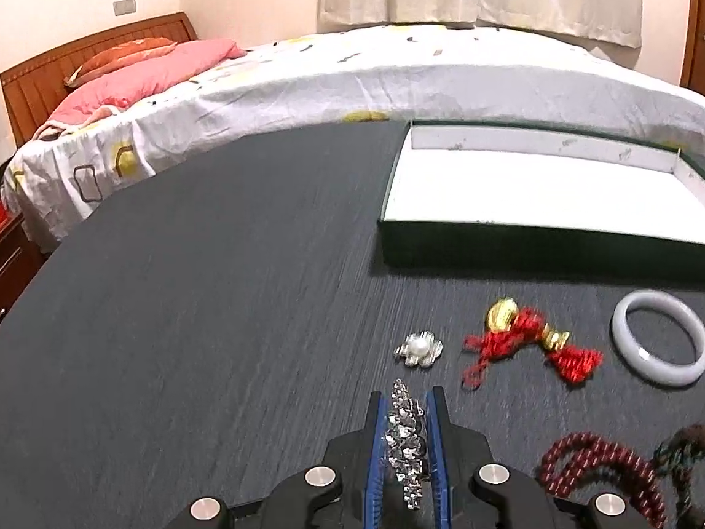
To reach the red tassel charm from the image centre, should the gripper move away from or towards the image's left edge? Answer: Away from
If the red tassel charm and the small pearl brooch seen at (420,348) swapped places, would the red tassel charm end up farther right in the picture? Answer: No
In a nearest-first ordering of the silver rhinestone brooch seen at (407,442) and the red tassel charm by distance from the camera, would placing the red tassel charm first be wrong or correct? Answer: Wrong
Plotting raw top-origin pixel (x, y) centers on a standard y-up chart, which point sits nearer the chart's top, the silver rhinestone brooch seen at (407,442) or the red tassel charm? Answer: The silver rhinestone brooch
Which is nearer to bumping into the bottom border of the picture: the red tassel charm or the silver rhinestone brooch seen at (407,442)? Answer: The silver rhinestone brooch
